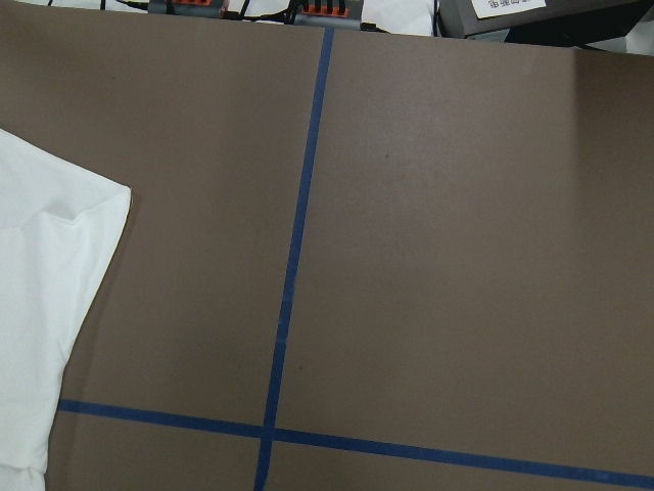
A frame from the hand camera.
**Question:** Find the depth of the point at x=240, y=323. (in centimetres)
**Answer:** Around 42.7 centimetres.

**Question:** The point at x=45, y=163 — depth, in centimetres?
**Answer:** Around 46.7 centimetres.

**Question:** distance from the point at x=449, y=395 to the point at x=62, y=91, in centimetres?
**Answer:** Around 48.2 centimetres.

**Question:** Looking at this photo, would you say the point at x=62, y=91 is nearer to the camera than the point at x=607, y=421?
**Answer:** Nope.

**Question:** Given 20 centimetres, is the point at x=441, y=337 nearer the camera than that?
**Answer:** Nope.

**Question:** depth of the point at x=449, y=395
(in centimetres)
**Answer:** Around 40.7 centimetres.

